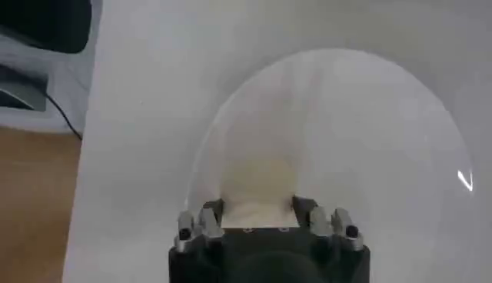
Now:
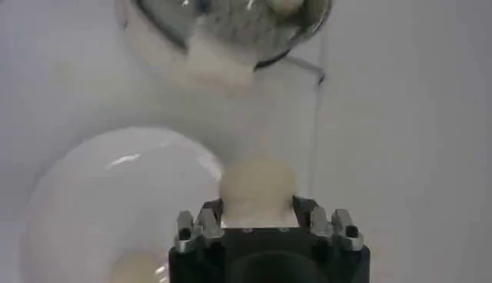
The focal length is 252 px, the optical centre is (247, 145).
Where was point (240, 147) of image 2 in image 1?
[451, 81]
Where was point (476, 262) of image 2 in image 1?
out of view
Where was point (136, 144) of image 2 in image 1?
[315, 82]
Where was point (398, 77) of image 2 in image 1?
out of view
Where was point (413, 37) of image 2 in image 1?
out of view
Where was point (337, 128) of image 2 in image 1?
out of view
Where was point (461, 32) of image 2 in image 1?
out of view
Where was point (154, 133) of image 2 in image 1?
[341, 60]
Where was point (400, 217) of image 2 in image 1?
out of view
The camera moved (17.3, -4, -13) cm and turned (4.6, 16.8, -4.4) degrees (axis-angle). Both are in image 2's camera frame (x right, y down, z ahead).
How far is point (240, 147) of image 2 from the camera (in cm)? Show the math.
Match in image 1: (451, 81)
Lens distortion: small
Without the rotation = (451, 81) rotated by (-4.6, -16.8, 4.4) degrees = (351, 121)
Shift in x = 351 - 240 = 111 px
Pixels from centre = 351 - 247 = 104 px
Depth = (focal length * move right - pixels from centre * move ahead) / shift = (252 * 17.3 - 104 * (-13)) / 111 = (4359.6 - (-1352)) / 111 = 5711.6 / 111 = 51.5 cm
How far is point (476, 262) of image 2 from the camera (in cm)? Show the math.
Match in image 1: out of view, so can't triangulate
Depth by eye ~ 85.8 cm
